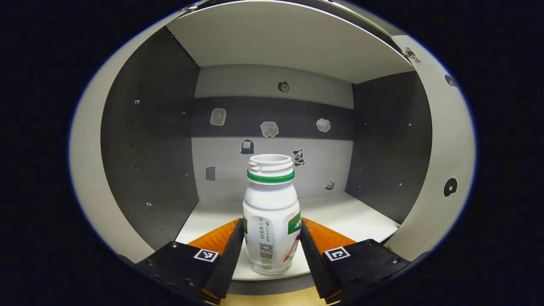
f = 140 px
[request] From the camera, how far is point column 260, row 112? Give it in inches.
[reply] ~12.7 inches
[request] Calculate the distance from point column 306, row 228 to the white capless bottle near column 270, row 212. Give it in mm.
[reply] ~54 millimeters
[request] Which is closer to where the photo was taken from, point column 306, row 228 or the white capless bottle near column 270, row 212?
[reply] the white capless bottle near column 270, row 212
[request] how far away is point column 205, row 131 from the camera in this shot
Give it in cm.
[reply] ~30.7 centimeters
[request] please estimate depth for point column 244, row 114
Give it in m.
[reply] ~0.317 meters
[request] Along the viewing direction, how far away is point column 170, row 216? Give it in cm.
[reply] ~16.8 centimeters
